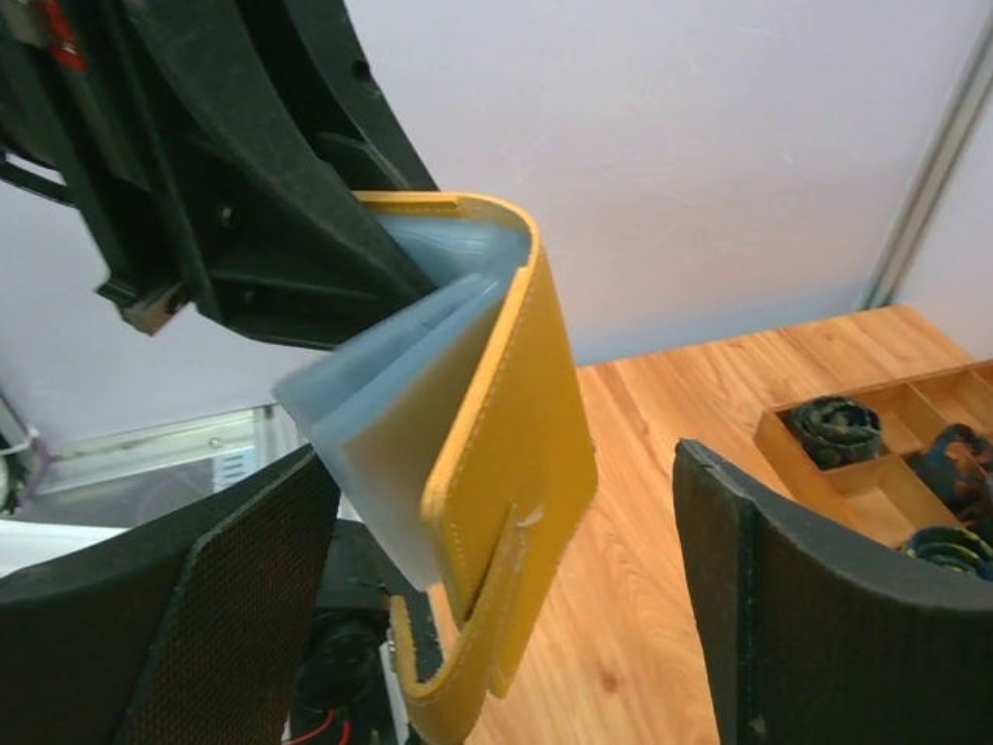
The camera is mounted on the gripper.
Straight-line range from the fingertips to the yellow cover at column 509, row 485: 0.7 centimeters.
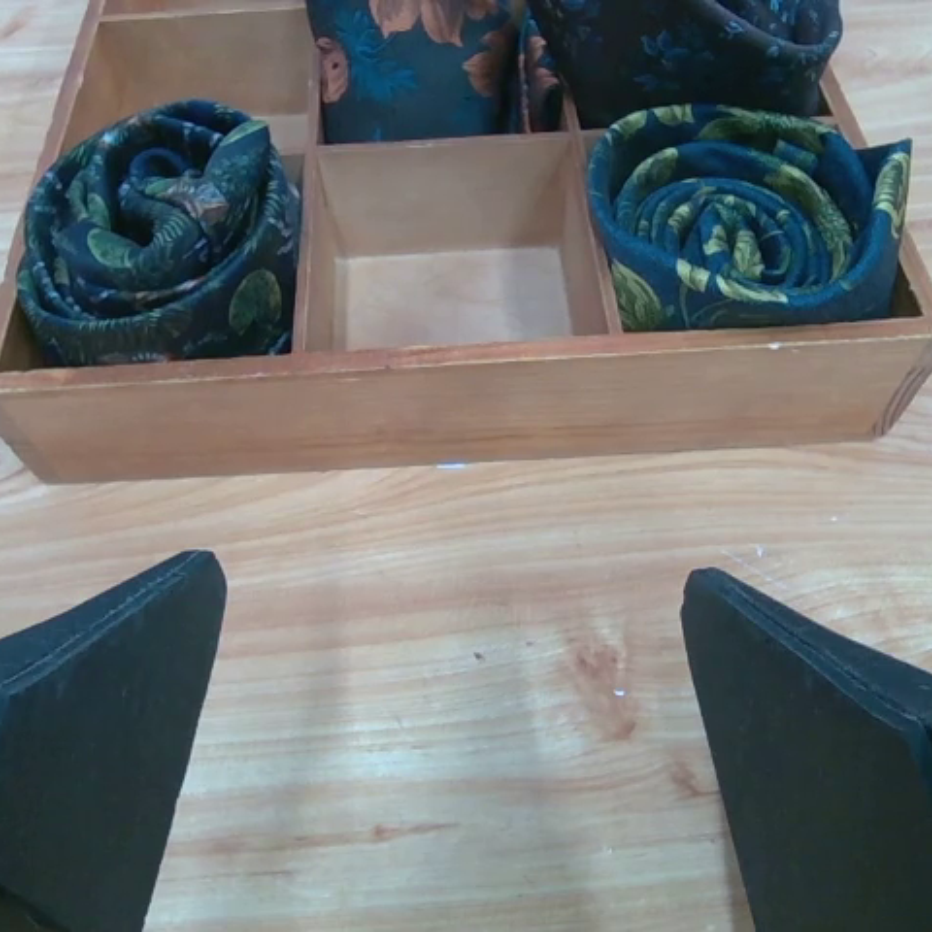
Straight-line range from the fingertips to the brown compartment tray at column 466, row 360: 8.3 centimeters.
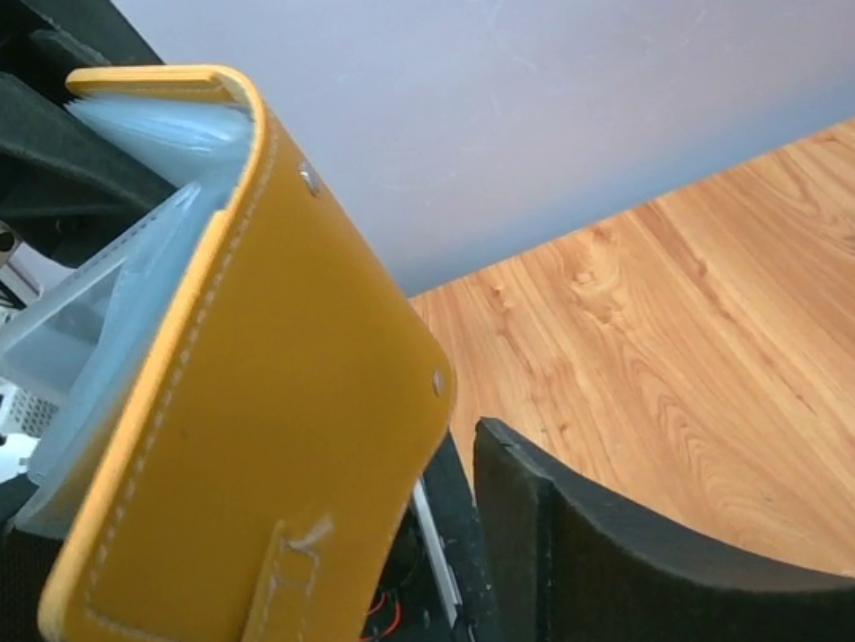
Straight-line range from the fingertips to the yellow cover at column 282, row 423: 5.3 centimeters.
